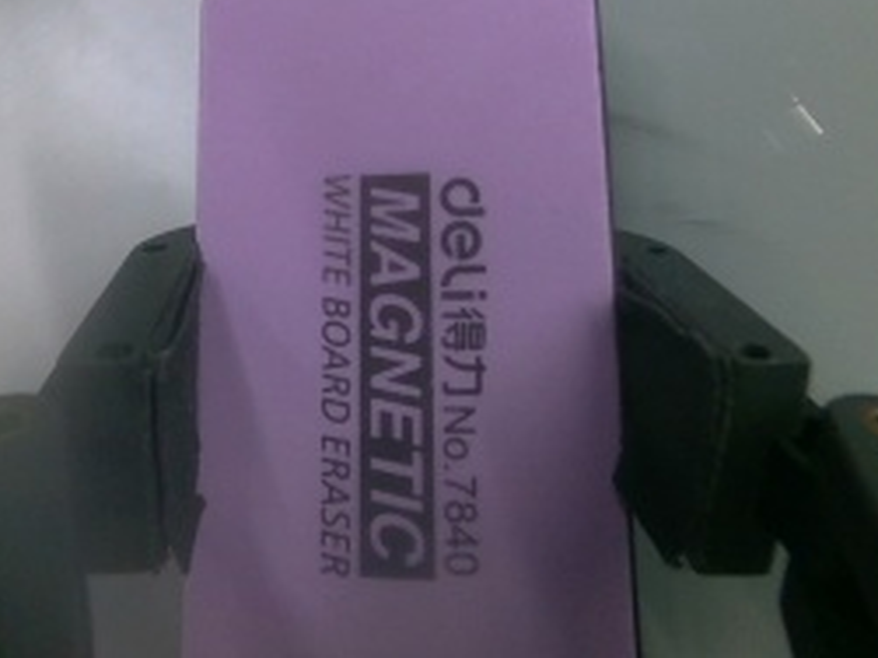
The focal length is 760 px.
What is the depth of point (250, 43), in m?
0.088
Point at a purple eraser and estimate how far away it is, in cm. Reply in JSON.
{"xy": [414, 526], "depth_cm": 7.5}
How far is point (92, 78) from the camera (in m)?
0.173
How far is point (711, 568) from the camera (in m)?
0.068
